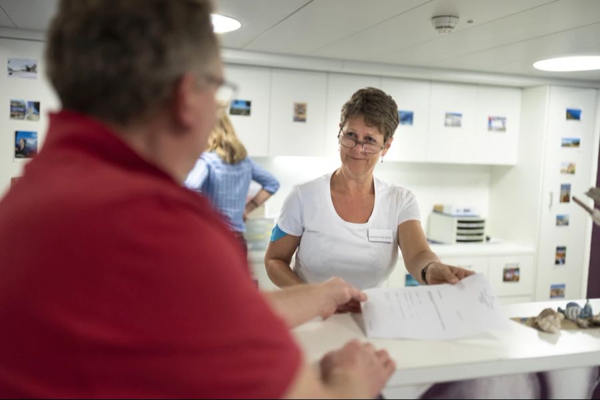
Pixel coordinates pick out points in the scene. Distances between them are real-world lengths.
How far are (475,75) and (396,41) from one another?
4.29 feet

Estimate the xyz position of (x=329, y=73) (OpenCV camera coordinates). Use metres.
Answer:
(0.23, -0.98, 3.95)

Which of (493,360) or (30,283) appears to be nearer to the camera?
(30,283)

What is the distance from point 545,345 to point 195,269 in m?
0.96

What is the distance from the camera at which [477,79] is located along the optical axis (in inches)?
161

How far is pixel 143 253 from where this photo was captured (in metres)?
0.57

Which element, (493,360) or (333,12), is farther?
(333,12)

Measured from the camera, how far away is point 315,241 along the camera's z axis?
1.92 m

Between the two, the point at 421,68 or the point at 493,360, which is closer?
the point at 493,360

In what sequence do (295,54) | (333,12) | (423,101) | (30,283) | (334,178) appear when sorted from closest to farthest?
1. (30,283)
2. (334,178)
3. (333,12)
4. (295,54)
5. (423,101)

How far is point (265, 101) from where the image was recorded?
3840 millimetres

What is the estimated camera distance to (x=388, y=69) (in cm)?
386

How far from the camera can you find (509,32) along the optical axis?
105 inches

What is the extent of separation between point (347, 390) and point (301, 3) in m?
1.88

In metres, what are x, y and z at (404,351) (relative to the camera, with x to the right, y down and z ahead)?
(0.23, 0.33, 1.11)

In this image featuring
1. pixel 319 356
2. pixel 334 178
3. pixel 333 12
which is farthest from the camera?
pixel 333 12

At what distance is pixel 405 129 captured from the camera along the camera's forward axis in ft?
13.7

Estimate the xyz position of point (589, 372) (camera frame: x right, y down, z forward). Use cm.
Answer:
(67, 40, 118)

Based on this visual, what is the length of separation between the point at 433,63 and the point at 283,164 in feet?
4.69

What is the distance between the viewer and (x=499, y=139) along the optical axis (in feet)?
14.7

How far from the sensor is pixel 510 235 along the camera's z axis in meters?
4.63

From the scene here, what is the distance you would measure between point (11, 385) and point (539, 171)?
4385 millimetres

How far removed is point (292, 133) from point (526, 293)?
246 cm
